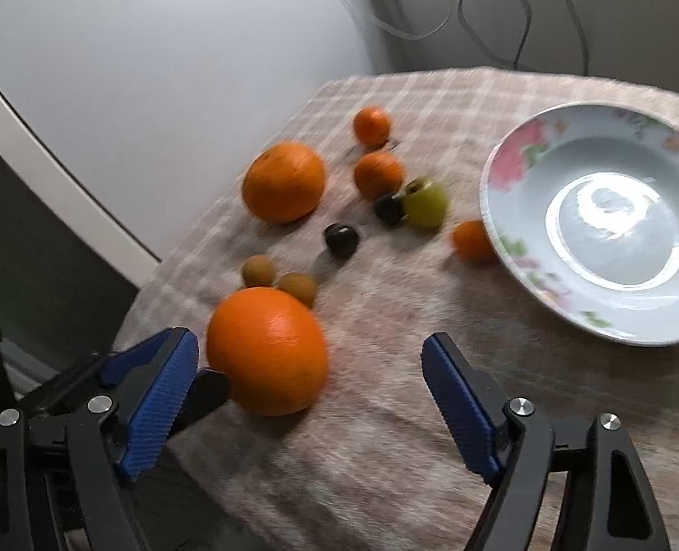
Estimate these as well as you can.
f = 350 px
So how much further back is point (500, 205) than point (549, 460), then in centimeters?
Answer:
12.1
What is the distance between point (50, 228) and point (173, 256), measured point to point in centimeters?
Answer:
18.1
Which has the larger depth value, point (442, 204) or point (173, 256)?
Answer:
point (173, 256)
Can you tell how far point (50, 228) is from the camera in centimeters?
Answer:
31.5
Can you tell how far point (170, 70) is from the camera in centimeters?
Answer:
31.2
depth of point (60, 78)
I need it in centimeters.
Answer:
22.1
